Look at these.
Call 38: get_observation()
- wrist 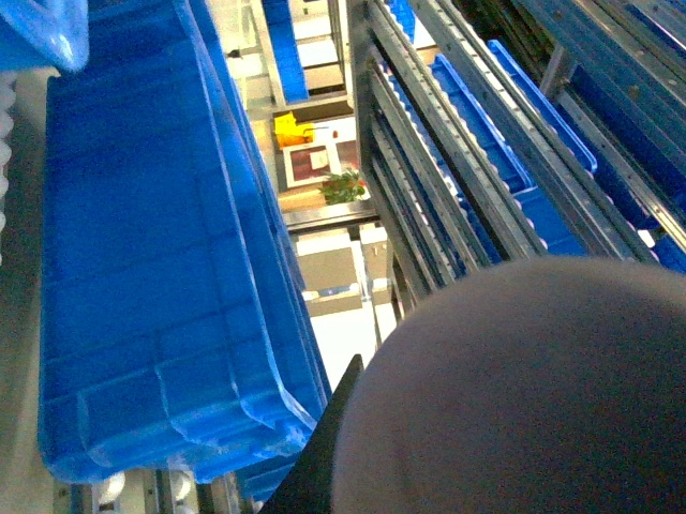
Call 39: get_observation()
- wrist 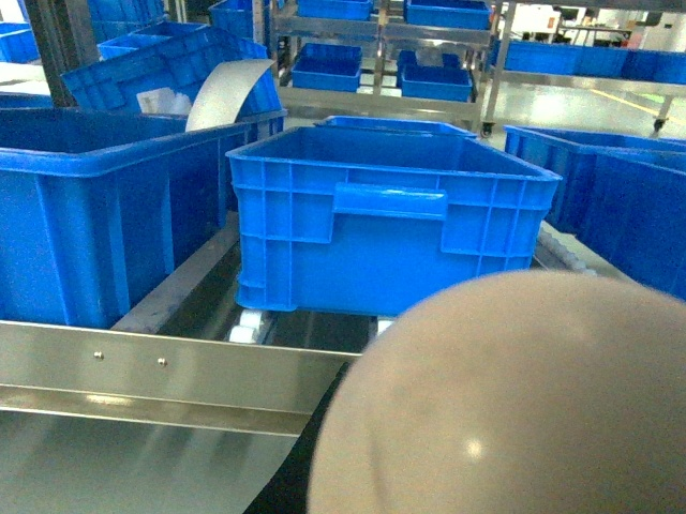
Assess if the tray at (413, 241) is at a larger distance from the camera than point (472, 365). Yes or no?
Yes

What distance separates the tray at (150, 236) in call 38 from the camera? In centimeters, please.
36 centimetres

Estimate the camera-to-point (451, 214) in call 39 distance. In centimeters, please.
42 centimetres

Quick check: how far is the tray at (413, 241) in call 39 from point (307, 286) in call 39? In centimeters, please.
12 centimetres

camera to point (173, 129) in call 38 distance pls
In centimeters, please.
43 centimetres

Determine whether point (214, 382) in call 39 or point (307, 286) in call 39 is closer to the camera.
Point (214, 382) in call 39

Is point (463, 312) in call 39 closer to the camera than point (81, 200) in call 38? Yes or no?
Yes

